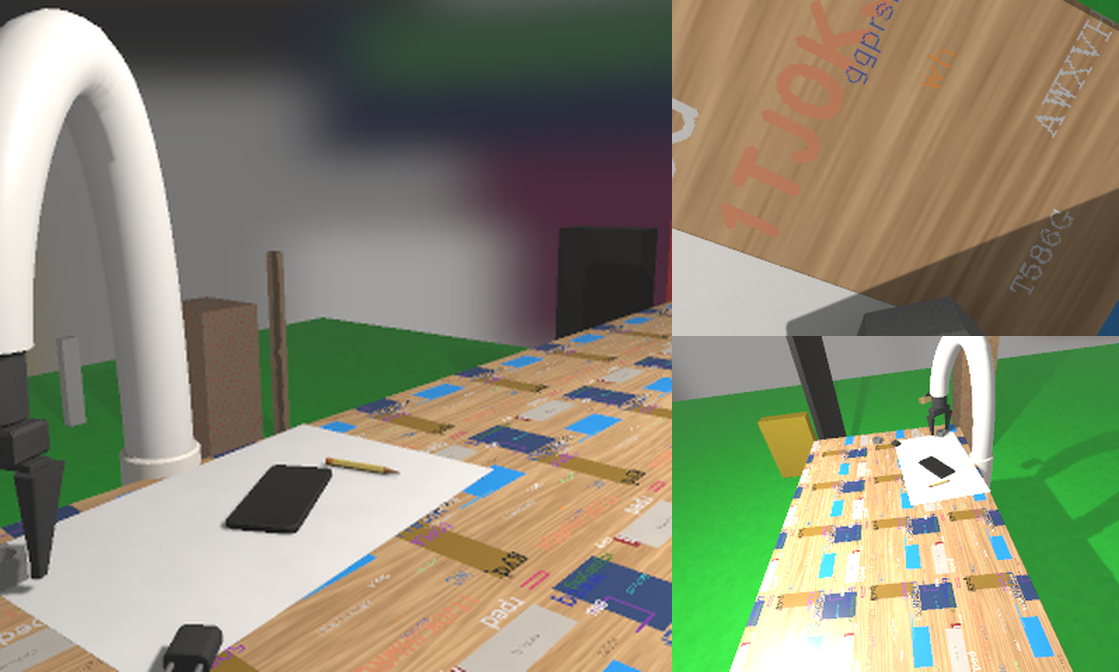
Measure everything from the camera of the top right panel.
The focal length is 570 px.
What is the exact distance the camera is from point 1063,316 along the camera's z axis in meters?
0.147

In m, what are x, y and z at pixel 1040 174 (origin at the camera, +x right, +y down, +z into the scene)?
(0.036, 0.002, 0.141)

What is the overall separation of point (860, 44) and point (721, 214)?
53 mm

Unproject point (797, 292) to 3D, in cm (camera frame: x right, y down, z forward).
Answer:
(-2.5, 3.1, 14.1)

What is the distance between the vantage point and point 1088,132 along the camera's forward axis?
0.461 feet

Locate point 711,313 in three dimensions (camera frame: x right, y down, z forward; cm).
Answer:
(-4.7, 3.7, 14.0)

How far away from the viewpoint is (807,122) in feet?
0.444

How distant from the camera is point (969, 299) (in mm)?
145

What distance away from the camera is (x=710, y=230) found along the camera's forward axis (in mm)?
138

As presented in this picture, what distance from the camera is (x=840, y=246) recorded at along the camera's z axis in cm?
14.0

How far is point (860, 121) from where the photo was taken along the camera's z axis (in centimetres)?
13.6

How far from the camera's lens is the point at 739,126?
13.4 cm

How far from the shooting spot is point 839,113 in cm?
13.6
